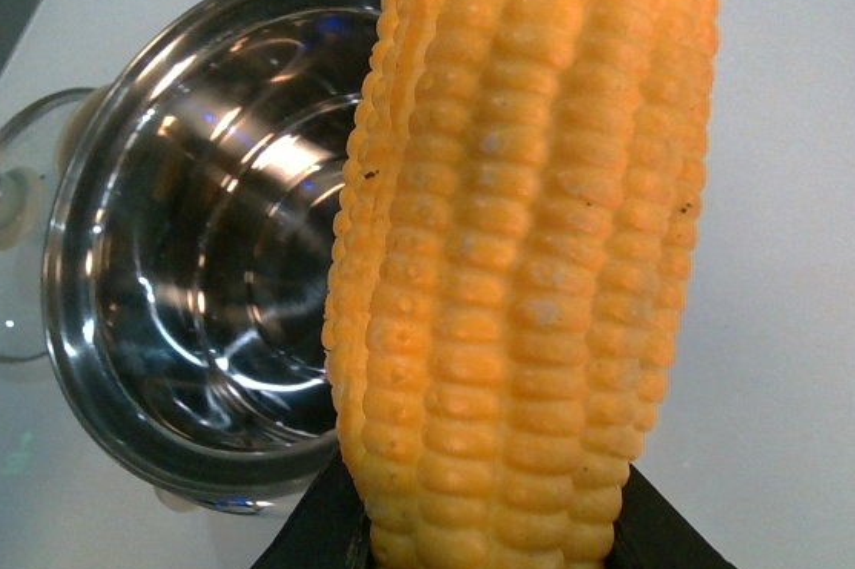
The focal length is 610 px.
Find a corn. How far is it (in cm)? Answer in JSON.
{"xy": [521, 198], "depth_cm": 6.7}
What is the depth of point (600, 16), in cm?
6.8
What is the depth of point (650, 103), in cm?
7.0
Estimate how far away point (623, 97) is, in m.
0.068
